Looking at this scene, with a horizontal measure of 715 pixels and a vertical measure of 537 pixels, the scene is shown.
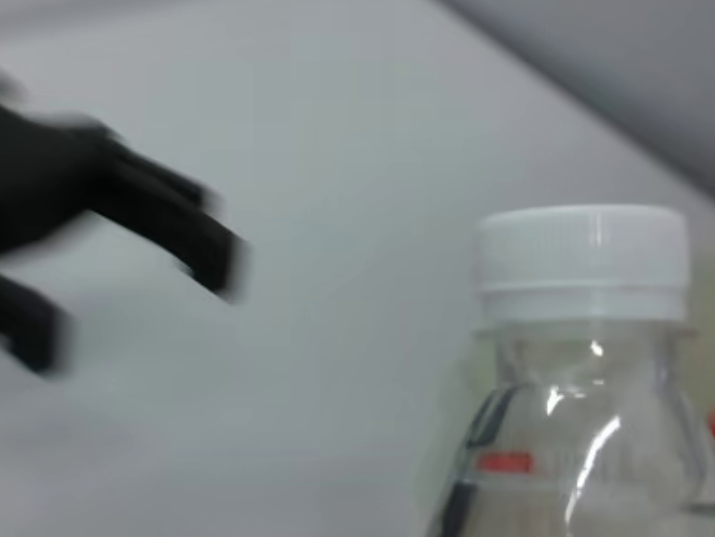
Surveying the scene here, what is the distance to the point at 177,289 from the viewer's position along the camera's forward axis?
21.99 inches

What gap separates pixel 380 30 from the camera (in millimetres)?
777

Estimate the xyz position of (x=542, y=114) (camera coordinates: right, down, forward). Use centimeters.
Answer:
(11.1, -9.3, 68.7)

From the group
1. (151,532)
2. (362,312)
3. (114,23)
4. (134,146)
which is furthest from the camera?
(114,23)

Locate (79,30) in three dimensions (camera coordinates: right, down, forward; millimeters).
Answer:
(-195, -166, 785)

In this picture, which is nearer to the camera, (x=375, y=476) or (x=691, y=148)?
(x=375, y=476)

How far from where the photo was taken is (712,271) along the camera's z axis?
0.51 m

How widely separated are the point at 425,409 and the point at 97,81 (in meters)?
0.36

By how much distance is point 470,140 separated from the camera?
664 millimetres

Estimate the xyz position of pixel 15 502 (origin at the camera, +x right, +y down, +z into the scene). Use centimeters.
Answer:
(-13.8, 9.5, 45.1)

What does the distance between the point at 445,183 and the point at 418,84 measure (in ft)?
0.37

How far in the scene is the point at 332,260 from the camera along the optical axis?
57.6cm

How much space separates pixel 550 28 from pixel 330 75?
0.486ft

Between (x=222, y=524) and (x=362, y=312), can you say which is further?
(x=362, y=312)

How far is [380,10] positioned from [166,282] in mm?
327

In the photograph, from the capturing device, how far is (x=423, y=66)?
0.74m

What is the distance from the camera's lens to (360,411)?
491 mm

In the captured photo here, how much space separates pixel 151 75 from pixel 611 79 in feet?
0.96

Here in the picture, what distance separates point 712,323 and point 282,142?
27.5cm

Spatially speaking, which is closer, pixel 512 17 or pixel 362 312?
pixel 362 312

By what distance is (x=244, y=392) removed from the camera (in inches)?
19.72

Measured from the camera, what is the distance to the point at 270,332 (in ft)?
1.75

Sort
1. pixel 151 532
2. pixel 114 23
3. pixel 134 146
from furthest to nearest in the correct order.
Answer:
pixel 114 23, pixel 134 146, pixel 151 532
